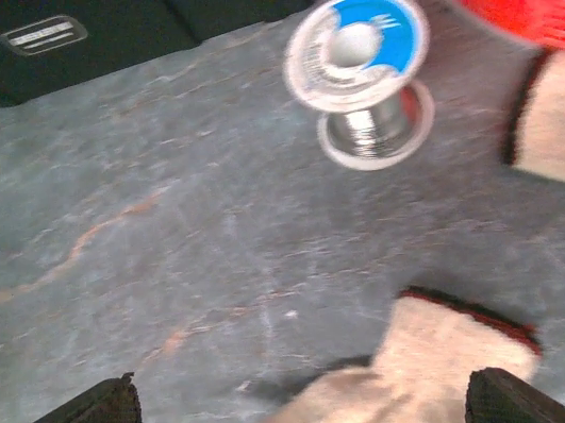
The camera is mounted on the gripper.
Operator: How should the jaws travel relative to themselves to get to the small solder spool? [cm]
Robot: The small solder spool is 2.7 cm right, 6.9 cm up and 13.6 cm forward.
